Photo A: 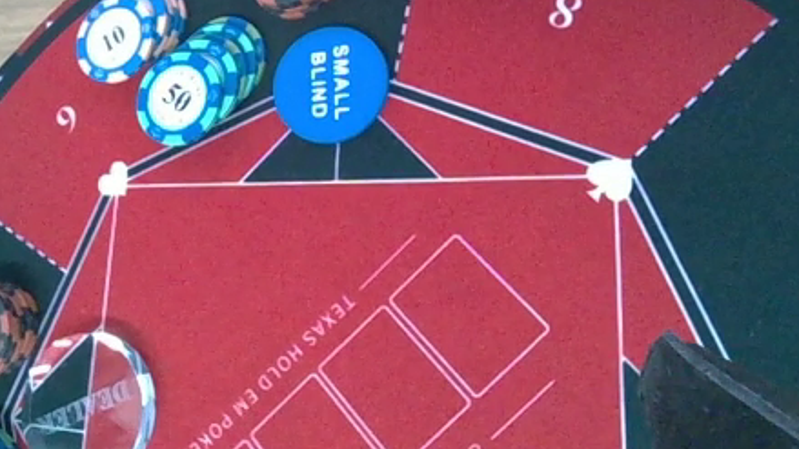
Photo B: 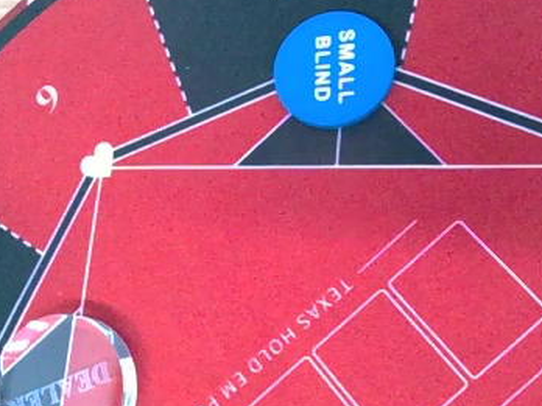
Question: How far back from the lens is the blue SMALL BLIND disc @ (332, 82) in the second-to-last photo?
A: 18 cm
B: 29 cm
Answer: B

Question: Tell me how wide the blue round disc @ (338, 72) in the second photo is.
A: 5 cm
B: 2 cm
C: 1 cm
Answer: A

